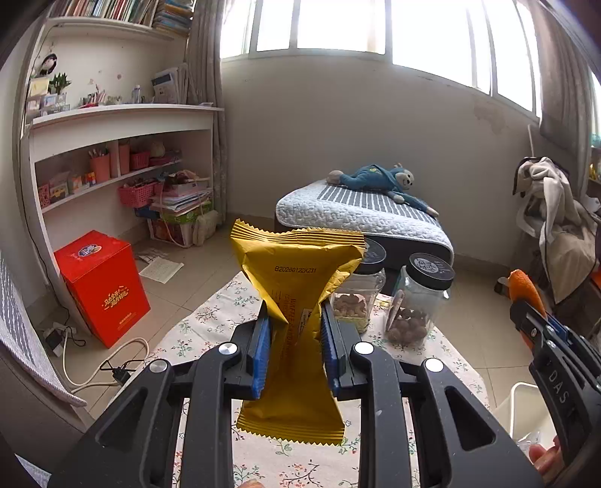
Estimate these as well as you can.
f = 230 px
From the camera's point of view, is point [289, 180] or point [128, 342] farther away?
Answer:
point [289, 180]
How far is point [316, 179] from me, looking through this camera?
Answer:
1201 millimetres
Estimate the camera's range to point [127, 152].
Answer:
832 millimetres
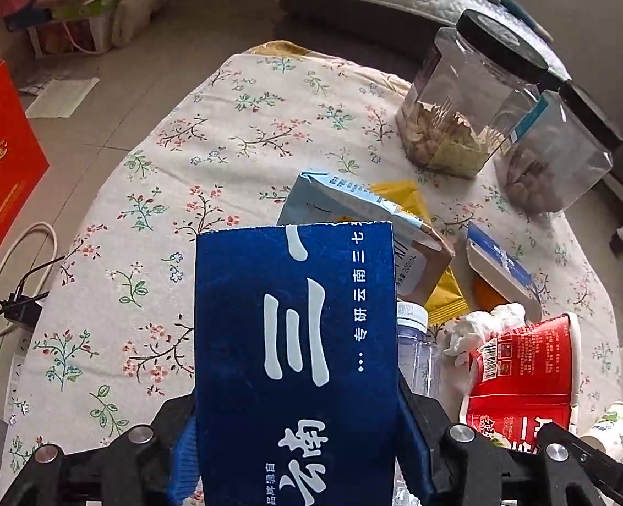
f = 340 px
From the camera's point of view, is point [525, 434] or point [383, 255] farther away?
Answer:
point [525, 434]
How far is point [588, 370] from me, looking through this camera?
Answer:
267 millimetres
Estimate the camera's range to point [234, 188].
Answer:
276 millimetres
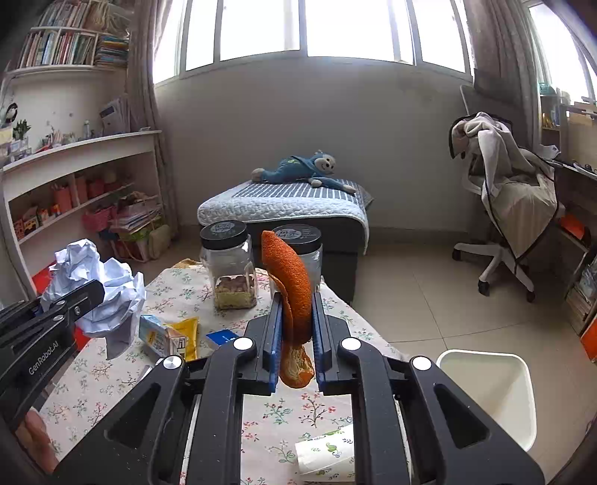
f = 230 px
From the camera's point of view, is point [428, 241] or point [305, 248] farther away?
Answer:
point [428, 241]
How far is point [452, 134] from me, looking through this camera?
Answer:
824 millimetres
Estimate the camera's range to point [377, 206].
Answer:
1234 millimetres
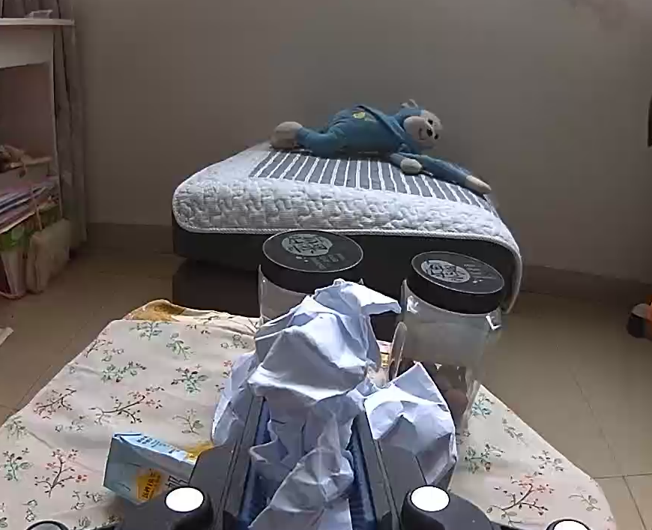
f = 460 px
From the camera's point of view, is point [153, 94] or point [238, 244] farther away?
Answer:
point [153, 94]
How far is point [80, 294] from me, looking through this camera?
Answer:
1113 millimetres
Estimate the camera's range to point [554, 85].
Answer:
1116 millimetres
